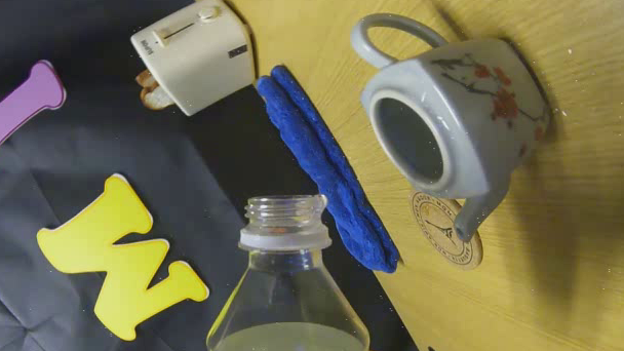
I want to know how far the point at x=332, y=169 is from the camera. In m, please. Approximately 0.423 m.
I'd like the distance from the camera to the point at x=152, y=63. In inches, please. Somewhere near 14.6 in.
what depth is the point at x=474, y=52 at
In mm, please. Around 112 mm.
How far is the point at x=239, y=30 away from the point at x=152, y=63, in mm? ~123 mm
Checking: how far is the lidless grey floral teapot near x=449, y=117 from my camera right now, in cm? It's 10.3 cm away.
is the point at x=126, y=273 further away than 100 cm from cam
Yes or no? No.
